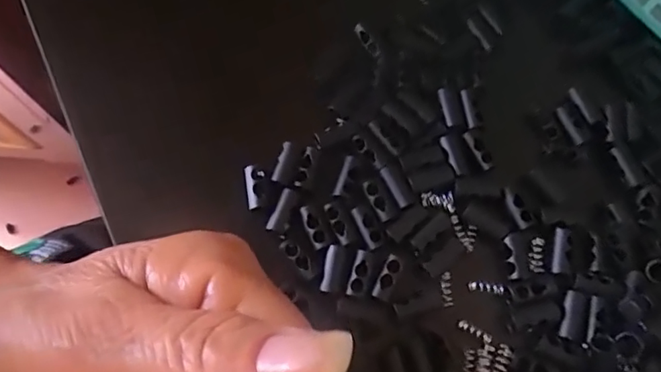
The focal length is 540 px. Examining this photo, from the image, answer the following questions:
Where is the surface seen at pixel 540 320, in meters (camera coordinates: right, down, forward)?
(0.078, 0.050, 0.200)

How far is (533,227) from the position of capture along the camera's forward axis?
21.2 cm

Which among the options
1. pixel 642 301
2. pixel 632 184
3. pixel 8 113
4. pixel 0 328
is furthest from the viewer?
pixel 8 113

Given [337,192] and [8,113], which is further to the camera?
[8,113]

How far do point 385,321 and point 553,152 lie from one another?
10.0 centimetres

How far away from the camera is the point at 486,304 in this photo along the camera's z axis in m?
0.209

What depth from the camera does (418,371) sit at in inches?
7.48

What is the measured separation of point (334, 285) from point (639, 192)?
13.0 cm

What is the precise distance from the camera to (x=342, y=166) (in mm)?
215

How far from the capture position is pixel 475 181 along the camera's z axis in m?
0.217

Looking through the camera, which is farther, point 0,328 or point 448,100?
point 448,100

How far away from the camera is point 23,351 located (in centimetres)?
13.1

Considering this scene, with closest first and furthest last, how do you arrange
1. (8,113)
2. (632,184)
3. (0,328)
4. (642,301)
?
(0,328)
(642,301)
(632,184)
(8,113)

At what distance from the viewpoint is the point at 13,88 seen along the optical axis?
2.057 ft

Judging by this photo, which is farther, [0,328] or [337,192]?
[337,192]

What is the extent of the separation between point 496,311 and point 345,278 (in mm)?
61

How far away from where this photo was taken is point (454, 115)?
225 millimetres

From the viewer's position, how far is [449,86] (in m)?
0.229

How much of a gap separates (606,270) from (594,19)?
0.381 feet

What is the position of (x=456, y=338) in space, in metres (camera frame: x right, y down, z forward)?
(0.047, 0.057, 0.202)

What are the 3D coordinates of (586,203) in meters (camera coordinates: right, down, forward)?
(0.103, 0.007, 0.217)

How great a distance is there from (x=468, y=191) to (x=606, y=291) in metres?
0.064

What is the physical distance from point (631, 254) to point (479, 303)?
0.061 metres
